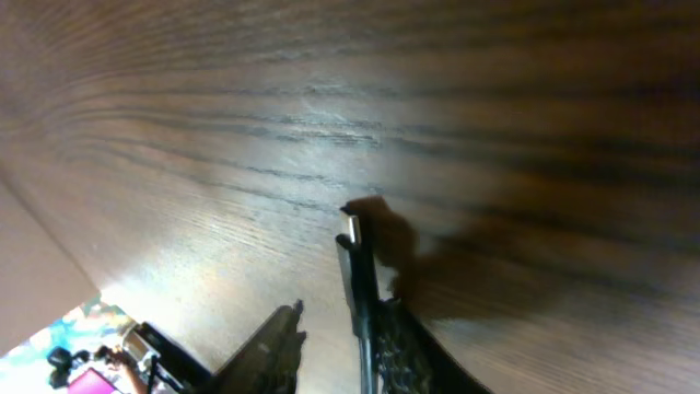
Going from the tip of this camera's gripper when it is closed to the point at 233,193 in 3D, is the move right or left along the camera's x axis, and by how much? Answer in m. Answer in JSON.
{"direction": "left", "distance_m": 0.037}

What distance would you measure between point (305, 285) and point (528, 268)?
0.256ft

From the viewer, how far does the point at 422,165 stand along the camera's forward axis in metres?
0.07

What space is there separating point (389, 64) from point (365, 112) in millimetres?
11

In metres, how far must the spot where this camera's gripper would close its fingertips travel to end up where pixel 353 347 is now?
0.04

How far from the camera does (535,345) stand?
7.3cm

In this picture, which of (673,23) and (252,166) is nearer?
(673,23)

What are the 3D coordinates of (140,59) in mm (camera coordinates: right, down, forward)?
(-62, -41, 105)

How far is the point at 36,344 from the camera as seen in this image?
2.10 meters

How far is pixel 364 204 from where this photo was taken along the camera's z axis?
3.16 inches

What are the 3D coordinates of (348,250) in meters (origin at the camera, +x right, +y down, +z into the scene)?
(0.000, 0.013, 0.084)

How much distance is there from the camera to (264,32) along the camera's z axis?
0.07 meters

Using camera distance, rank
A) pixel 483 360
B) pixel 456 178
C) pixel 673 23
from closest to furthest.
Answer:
pixel 673 23 < pixel 456 178 < pixel 483 360

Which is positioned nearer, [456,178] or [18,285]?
[456,178]

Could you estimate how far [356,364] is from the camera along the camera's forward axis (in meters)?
0.14

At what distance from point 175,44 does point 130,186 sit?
12.1 cm

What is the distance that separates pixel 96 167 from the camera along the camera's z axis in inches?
8.04

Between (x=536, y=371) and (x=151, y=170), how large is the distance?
0.505ft

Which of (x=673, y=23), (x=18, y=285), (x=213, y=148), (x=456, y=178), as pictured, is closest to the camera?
(x=673, y=23)

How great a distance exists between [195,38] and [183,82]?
0.70 inches

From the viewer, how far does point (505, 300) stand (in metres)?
0.07

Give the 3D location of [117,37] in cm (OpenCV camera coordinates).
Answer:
(-7.0, -4.8, 10.7)

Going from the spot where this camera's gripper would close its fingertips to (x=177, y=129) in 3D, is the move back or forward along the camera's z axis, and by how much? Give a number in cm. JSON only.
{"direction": "forward", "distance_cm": 2.1}

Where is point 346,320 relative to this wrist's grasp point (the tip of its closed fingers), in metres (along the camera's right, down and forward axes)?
(0.000, 0.007, 0.023)

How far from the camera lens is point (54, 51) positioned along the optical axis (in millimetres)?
144

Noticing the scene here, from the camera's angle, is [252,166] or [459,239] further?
[252,166]

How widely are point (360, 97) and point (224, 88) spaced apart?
0.135ft
